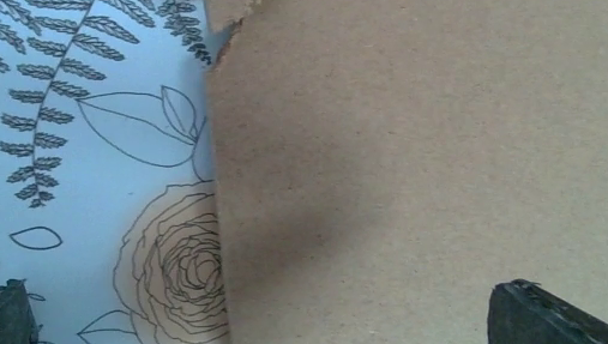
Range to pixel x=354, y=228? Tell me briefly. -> The range from the camera to pixel x=354, y=228 is 0.125 metres.
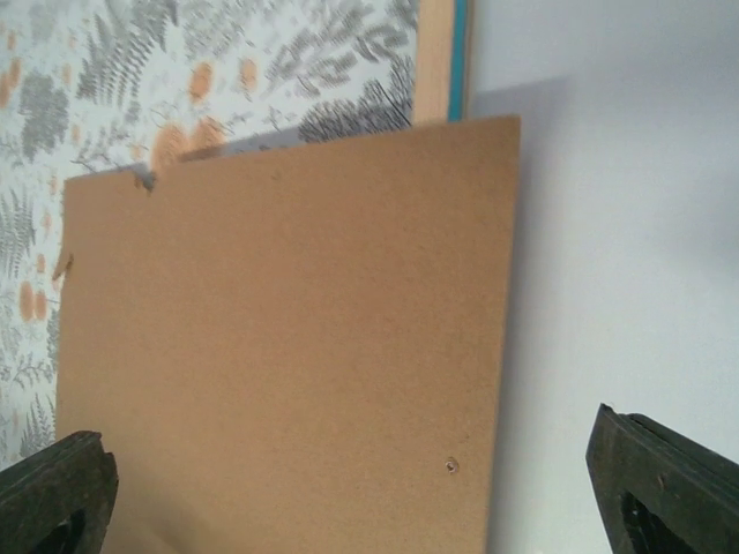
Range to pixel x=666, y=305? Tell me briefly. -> The range from the camera to pixel x=666, y=305 is 0.148 metres.
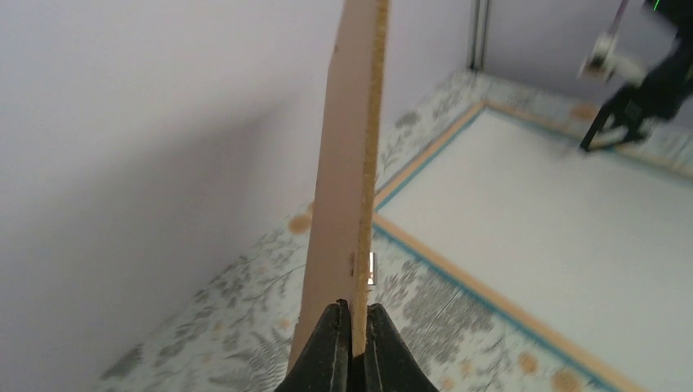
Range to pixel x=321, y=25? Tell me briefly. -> The range from the camera to pixel x=321, y=25 is 0.462 metres.
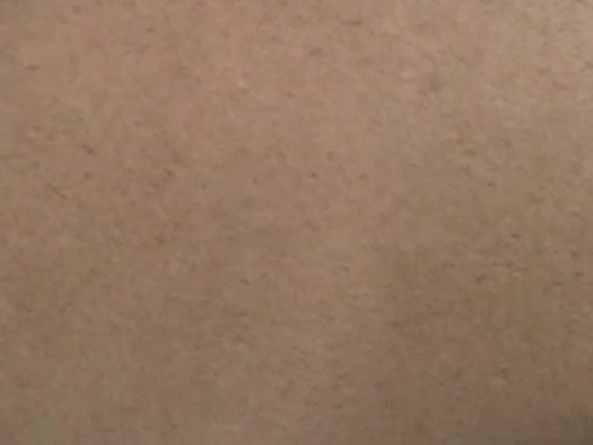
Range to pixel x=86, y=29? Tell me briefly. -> The range from the camera to pixel x=86, y=29 is 0.080 metres.
